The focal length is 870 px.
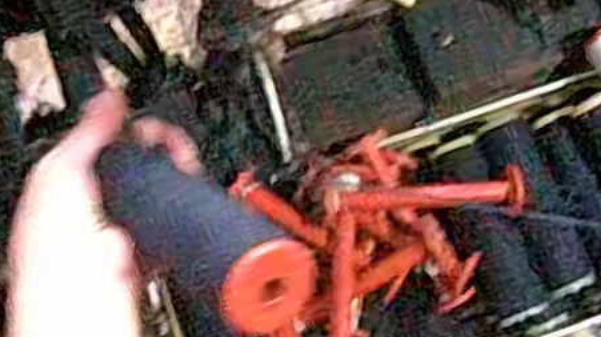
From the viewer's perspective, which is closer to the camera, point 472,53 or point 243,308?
point 243,308

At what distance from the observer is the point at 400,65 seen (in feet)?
2.503

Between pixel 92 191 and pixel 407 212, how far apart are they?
0.327 m

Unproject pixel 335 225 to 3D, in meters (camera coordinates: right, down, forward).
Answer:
(0.027, 0.045, 0.680)

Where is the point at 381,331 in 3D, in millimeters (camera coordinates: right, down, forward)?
(68, 137, 727)

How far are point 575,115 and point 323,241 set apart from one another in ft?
0.755

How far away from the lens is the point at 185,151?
0.486m

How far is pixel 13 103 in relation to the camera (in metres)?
0.681

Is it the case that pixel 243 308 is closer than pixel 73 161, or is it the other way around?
pixel 243 308

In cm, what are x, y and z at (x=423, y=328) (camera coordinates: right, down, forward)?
(10.4, 13.6, 73.4)

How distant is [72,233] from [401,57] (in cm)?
40.2

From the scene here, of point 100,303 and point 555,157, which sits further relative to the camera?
point 555,157

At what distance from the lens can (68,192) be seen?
450mm

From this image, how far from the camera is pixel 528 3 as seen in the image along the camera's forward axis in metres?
0.760

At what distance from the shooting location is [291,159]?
0.728 meters

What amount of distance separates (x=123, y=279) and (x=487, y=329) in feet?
1.300

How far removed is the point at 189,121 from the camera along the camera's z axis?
0.738 m

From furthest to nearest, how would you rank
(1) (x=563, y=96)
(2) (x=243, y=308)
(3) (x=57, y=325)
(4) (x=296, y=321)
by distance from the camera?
(1) (x=563, y=96), (4) (x=296, y=321), (3) (x=57, y=325), (2) (x=243, y=308)

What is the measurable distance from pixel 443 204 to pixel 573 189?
4.27 inches

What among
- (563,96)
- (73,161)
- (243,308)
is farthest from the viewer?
(563,96)

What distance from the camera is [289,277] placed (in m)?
0.378

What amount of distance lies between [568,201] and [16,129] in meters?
0.440

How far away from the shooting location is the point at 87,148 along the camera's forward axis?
0.466m
